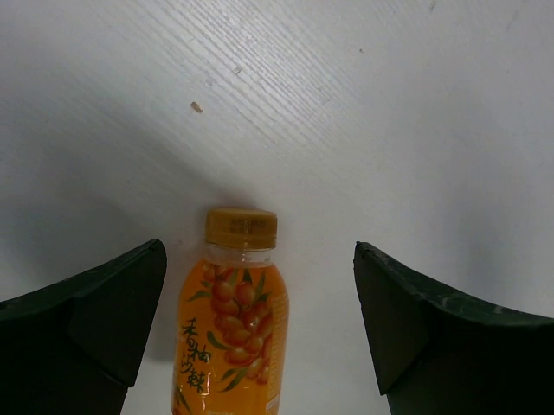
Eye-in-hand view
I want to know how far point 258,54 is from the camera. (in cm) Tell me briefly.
Measured from the camera, point 258,54 is 18.1 cm away.
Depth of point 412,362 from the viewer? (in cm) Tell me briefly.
Point 412,362 has a depth from the camera of 8.6 cm.
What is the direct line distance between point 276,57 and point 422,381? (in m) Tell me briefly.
The Euclidean distance from point 276,57 to point 422,381 measures 0.166 m.
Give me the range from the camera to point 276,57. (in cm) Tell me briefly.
Point 276,57 lies at roughly 18.5 cm from the camera.
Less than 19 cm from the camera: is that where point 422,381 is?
Yes
